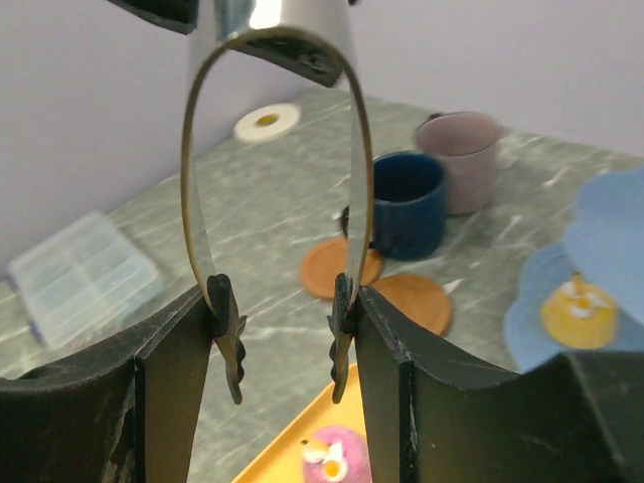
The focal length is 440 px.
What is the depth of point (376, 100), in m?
0.765
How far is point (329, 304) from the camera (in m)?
0.454
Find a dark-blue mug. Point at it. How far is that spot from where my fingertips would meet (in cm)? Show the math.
Where the fingertips would meet: at (285, 294), depth ≈ 14.9 cm
Dark-blue mug: at (409, 225), depth ≈ 43.4 cm
Ahead = object depth - fingertip depth = 43.4 - 14.9 = 28.5 cm
Right of the fingertips ≈ 11.1 cm
Down from the fingertips ≈ -3.2 cm
Total distance = √(ahead² + right² + down²) = √(28.5² + 11.1² + (-3.2)²) = 30.8 cm
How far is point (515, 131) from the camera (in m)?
0.599
